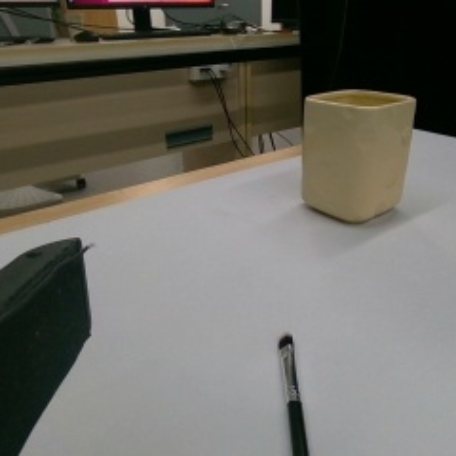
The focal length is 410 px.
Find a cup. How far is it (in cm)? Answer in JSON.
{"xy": [358, 120], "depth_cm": 34.4}
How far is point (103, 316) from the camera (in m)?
0.279
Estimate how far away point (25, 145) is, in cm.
133.3
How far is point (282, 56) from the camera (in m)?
1.460
